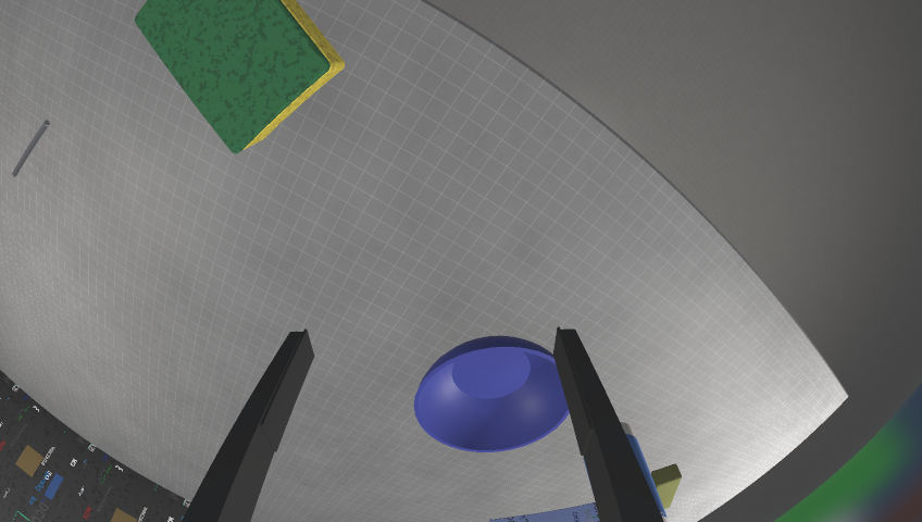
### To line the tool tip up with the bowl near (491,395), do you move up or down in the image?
Down, in the image.

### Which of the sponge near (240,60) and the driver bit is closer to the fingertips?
It's the sponge.

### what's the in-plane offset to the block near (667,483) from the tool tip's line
You'd go 25.2 cm to the right and 33.1 cm down.

